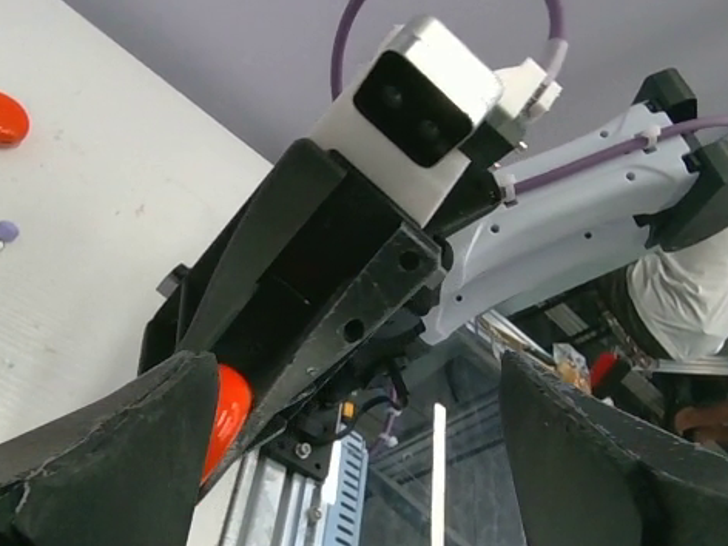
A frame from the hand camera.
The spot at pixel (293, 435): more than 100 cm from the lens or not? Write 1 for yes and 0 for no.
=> 0
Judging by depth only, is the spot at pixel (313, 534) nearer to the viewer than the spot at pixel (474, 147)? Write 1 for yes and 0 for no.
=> 0
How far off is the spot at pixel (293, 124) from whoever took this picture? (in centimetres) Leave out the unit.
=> 76
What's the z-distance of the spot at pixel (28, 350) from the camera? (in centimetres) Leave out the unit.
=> 41
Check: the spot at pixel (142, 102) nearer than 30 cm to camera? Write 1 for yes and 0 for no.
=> 0
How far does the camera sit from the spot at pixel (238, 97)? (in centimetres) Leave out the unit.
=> 74
